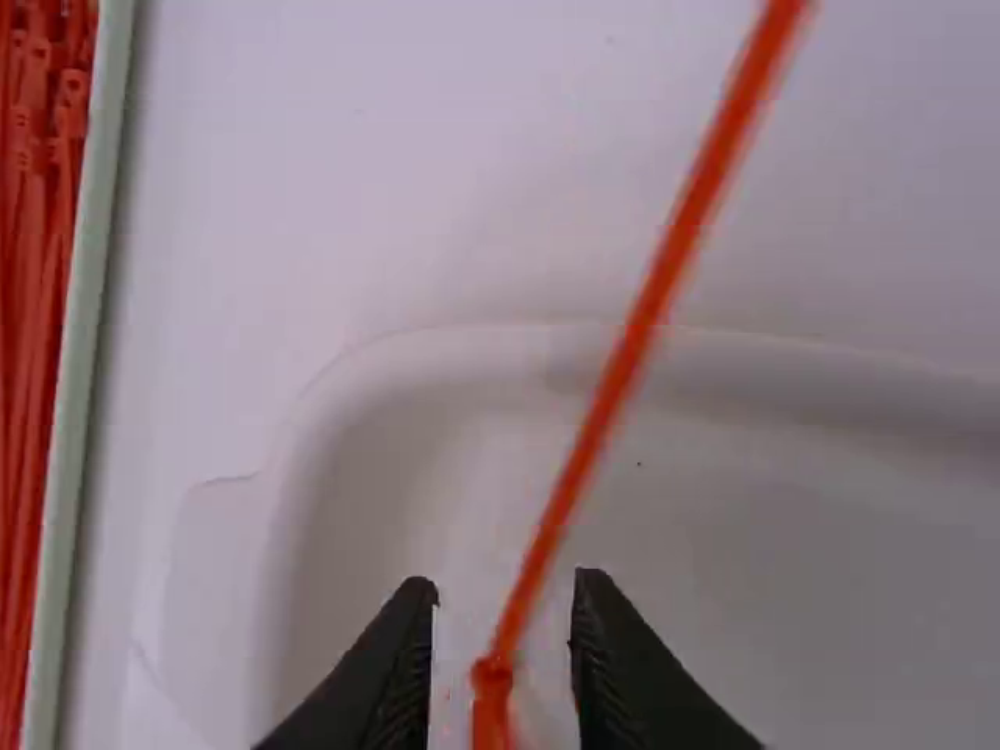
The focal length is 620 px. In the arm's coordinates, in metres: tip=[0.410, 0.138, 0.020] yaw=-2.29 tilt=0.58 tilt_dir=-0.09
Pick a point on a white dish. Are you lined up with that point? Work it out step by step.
White dish: at (792, 508)
Where the gripper would land: (588, 529)
Error right in the image ≈ 0.044 m
Error up in the image ≈ 0.007 m
Image right, in the arm's axes = (cos(yaw), sin(yaw)) = (cos(-2.29), sin(-2.29)) = (-0.659, -0.752)
Image up, in the arm's axes = (-sin(yaw), cos(yaw)) = (0.752, -0.659)
Move = error right × image right + error up × image up = 0.044 × (-0.659, -0.752) + 0.007 × (0.752, -0.659) = (-0.024, -0.038) m
Target = tip + move = (0.410, 0.138) + (-0.024, -0.038) = (0.386, 0.100) m
Length of the move = √((-0.024)² + (-0.038)²) = 0.045 m
Lined up (within 0.02 m)? 0.045 ≥ 0.02, so no
